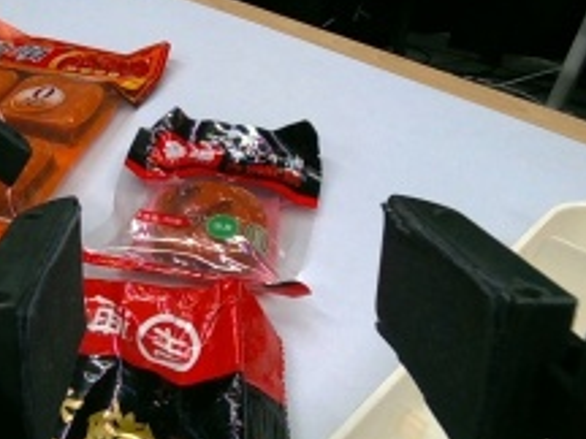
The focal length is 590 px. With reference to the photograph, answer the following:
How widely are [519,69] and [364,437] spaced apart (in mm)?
2075

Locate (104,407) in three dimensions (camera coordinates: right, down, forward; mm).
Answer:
(-65, 66, 199)

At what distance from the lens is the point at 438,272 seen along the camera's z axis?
0.085 m

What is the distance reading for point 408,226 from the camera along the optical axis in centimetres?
9.2

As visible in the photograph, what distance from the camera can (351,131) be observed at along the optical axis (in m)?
0.424

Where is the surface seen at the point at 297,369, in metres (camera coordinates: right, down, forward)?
(0.001, 0.066, 0.265)

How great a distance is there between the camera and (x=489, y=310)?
7.4cm

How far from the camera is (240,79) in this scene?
0.464 meters

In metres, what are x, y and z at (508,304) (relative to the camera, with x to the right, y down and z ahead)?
(0.024, 0.009, 0.072)

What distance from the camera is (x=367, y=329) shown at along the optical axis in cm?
28.8

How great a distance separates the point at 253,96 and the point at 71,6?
0.242m

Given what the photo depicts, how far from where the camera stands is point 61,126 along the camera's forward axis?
0.356 meters

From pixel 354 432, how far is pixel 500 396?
0.117m

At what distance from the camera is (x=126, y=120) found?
0.401 meters

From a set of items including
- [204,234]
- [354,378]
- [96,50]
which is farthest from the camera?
[96,50]

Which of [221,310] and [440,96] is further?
[440,96]

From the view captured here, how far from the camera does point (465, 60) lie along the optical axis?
209.0cm

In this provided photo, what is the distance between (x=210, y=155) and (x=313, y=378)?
163mm

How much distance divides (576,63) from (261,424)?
167.0cm

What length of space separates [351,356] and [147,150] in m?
0.172

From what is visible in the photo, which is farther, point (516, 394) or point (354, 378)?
point (354, 378)

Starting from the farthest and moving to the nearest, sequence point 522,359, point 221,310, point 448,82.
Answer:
point 448,82 > point 221,310 > point 522,359

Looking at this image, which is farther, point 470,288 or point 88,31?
point 88,31
